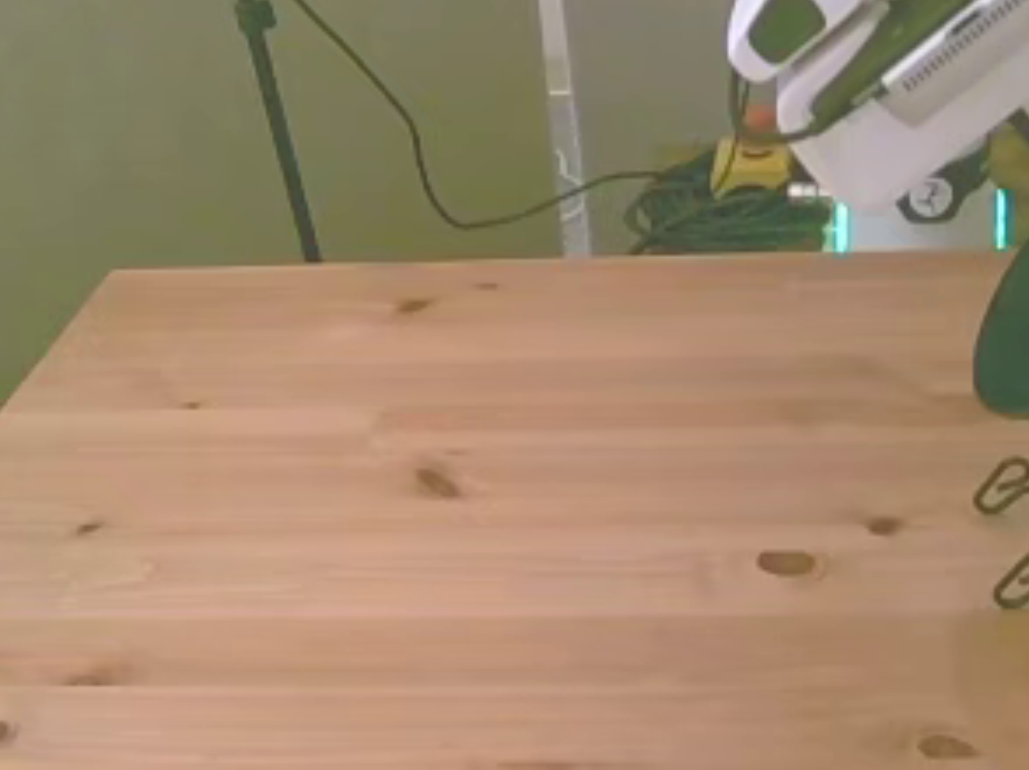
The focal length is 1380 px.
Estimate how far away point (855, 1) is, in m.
0.51
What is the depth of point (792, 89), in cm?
54.5
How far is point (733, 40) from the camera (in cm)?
53.4
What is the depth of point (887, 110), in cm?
55.6
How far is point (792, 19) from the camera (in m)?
0.52
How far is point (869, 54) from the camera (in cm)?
54.6
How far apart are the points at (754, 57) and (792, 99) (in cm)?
2.6
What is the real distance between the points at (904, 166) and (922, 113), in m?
0.02
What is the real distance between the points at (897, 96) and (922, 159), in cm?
3.0
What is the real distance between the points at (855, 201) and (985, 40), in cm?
8.6
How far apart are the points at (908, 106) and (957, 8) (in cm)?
4.3
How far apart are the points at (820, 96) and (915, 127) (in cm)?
4.1
